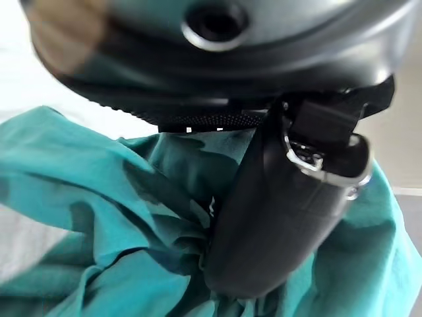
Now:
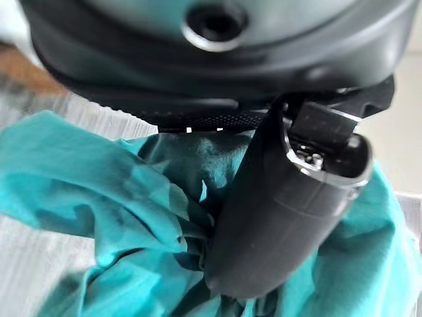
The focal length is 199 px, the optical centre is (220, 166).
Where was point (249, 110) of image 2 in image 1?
on the gripper
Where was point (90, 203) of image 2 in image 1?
moved
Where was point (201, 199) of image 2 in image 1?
moved
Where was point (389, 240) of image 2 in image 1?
moved
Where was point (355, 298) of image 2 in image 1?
moved
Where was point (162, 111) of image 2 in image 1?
on the gripper
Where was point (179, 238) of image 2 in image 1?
moved
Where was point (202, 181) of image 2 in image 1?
moved
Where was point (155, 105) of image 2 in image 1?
on the gripper
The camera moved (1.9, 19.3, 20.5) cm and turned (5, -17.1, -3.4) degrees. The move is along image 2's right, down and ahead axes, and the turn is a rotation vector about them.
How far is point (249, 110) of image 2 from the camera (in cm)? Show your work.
Match in image 1: it moves with the camera, so can't triangulate
Depth by eye ≈ 7.2 cm
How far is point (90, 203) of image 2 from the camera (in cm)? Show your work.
Match in image 1: it moved, so can't triangulate
Depth by eye ≈ 7.8 cm
